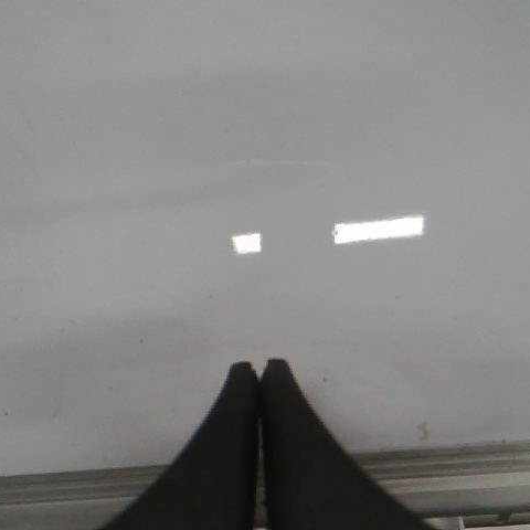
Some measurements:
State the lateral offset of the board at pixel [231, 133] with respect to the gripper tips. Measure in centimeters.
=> 0.8 left
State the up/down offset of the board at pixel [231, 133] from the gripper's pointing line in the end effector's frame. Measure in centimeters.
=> 4.8 up
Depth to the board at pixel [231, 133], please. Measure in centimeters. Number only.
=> 15.8
